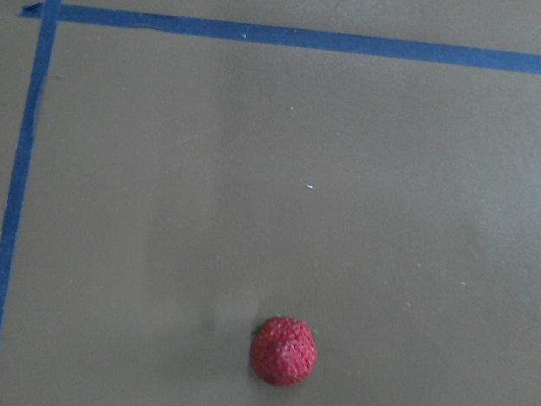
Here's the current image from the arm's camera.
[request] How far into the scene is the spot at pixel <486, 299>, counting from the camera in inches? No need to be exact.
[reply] Roughly 8 inches
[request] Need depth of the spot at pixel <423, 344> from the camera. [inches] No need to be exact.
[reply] Roughly 8 inches
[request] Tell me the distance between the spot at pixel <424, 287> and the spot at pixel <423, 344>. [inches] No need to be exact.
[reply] Roughly 1 inch
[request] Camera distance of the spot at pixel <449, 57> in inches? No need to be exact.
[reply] Roughly 8 inches
